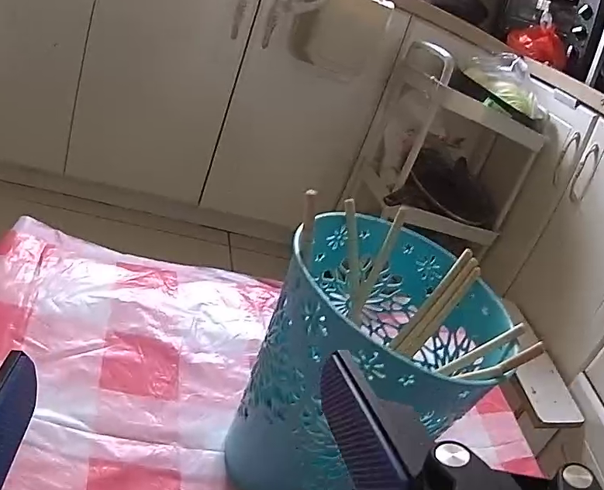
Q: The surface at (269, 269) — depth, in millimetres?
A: Depth: 1283mm.
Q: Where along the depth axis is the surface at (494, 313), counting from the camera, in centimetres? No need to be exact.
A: It's 26cm away.
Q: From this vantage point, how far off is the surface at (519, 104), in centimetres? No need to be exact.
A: 101cm from the camera.
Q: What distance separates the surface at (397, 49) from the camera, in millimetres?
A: Looks like 1124mm.
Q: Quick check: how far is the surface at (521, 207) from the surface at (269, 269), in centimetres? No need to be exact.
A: ~70cm
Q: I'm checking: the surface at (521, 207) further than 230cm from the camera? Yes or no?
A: no
